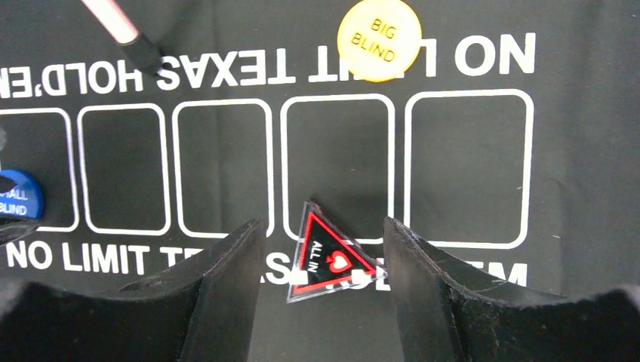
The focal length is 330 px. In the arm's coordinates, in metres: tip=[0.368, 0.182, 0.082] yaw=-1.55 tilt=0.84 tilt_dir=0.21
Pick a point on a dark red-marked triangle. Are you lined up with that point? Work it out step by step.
Dark red-marked triangle: pixel (332, 258)
Where the gripper would land if it went straight down: (343, 226)
Error right in the picture ~ -0.006 m
Error up in the picture ~ -0.020 m
Picture right, in the arm's axes = (cos(yaw), sin(yaw)) = (cos(-1.55), sin(-1.55)) = (0.021, -1.000)
Picture up, in the arm's axes = (-sin(yaw), cos(yaw)) = (1.000, 0.021)
Move = error right * picture right + error up * picture up = -0.006 * (0.021, -1.000) + (-0.020) * (1.000, 0.021) = (-0.020, 0.006) m
Target = tip + move = (0.368, 0.182) + (-0.020, 0.006) = (0.348, 0.188) m
Distance to move = sqrt((-0.020)**2 + 0.006**2) = 0.021 m
Lined up (within 0.02 m)? 0.021 >= 0.02, so no
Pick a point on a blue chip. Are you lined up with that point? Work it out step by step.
Blue chip: pixel (20, 200)
Where the gripper would land if it went straight down: (343, 226)
Error right in the picture ~ -0.251 m
Error up in the picture ~ 0.015 m
Picture right, in the arm's axes = (cos(yaw), sin(yaw)) = (cos(-1.55), sin(-1.55)) = (0.021, -1.000)
Picture up, in the arm's axes = (-sin(yaw), cos(yaw)) = (1.000, 0.021)
Move = error right * picture right + error up * picture up = -0.251 * (0.021, -1.000) + 0.015 * (1.000, 0.021) = (0.010, 0.251) m
Target = tip + move = (0.368, 0.182) + (0.010, 0.251) = (0.378, 0.433) m
Distance to move = sqrt(0.010**2 + 0.251**2) = 0.251 m
Lined up (within 0.02 m)? 0.251 >= 0.02, so no
